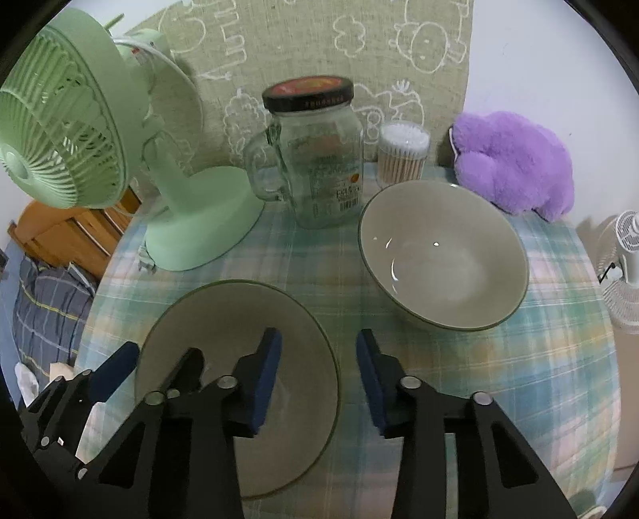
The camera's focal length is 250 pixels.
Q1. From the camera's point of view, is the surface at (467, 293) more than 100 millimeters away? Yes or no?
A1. Yes

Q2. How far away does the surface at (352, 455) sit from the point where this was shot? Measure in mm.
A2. It's 136 millimeters away.

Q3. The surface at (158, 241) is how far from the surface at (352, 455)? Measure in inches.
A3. Around 11.4 inches.

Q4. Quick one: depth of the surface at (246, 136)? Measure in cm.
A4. Roughly 28.7 centimeters from the viewpoint.

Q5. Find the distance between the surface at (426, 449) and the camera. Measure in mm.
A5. About 47 millimeters from the camera.

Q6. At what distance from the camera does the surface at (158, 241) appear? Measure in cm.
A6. Depth: 24.4 centimeters.

